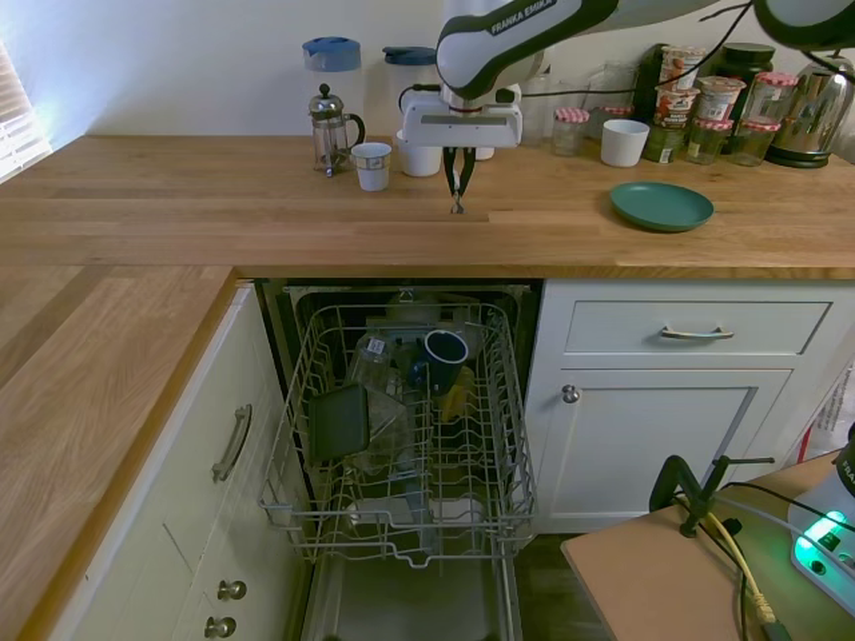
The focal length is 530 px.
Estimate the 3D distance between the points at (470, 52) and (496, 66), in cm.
3.7
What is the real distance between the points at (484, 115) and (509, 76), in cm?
16.2
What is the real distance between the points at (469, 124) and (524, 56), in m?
0.248
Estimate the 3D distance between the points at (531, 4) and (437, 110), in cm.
28.1
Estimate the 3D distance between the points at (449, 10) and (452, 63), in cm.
13.5
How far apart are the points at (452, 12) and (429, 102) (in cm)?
13.2
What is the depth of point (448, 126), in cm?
86.6
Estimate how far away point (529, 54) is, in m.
0.617
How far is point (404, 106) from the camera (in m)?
0.855
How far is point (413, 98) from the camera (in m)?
0.845
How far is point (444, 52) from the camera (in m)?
0.674
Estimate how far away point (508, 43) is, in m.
0.621
